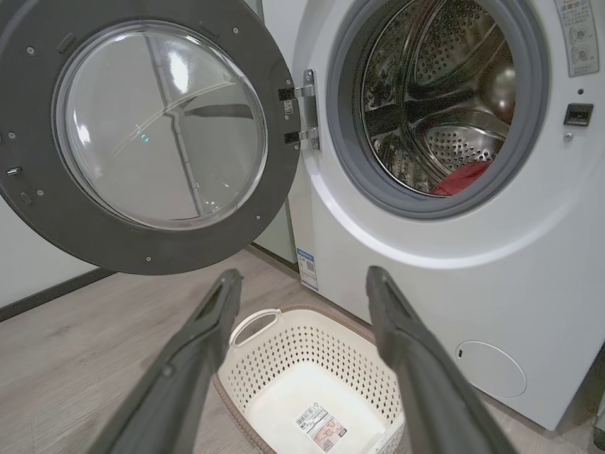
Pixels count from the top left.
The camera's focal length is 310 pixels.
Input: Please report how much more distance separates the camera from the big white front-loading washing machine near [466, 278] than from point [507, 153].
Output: roughly 10.3 cm
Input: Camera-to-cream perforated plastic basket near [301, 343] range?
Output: roughly 64.0 cm
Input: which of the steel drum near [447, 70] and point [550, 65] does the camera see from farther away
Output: the steel drum near [447, 70]
